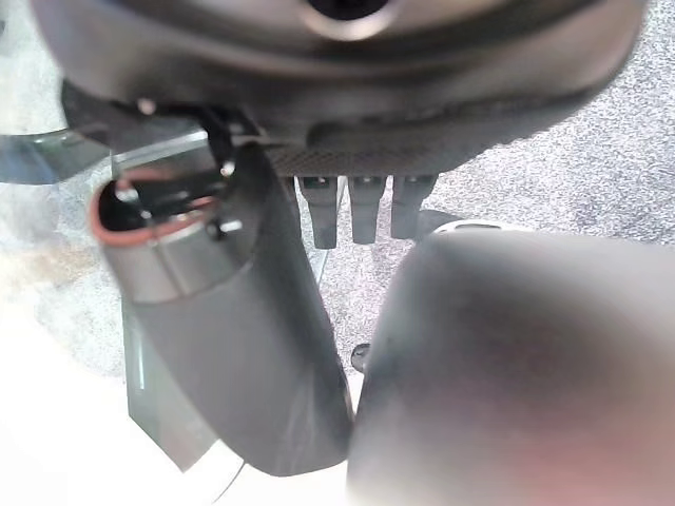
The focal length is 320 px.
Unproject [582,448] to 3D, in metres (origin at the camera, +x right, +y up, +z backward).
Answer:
(0.053, -0.039, -0.066)

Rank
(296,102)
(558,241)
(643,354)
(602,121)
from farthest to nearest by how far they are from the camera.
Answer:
(602,121) > (558,241) > (643,354) > (296,102)

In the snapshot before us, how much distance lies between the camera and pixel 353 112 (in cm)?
5.4

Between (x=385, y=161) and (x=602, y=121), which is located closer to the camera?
(x=385, y=161)

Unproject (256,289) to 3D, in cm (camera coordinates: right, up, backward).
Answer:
(-1.5, -0.5, -6.2)

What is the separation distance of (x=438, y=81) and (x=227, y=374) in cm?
6.9

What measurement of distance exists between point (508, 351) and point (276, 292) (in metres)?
0.07

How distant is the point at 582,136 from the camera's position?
53.4cm

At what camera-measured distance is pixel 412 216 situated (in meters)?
0.14

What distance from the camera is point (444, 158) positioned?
0.07 metres

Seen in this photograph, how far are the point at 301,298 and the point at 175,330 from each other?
0.086 ft

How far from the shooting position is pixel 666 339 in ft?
0.27

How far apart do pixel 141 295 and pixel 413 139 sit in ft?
0.19

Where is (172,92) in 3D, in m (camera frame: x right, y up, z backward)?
(-0.026, 0.027, -0.050)

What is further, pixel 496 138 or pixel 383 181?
pixel 383 181

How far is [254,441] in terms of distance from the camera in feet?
0.26

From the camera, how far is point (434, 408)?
8.2cm

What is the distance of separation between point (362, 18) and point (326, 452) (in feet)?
0.32

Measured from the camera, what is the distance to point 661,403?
67mm

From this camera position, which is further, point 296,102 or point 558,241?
point 558,241

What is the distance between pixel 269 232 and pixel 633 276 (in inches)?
4.71

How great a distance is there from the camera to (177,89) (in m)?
0.05

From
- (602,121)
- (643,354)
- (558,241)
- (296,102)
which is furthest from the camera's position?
(602,121)
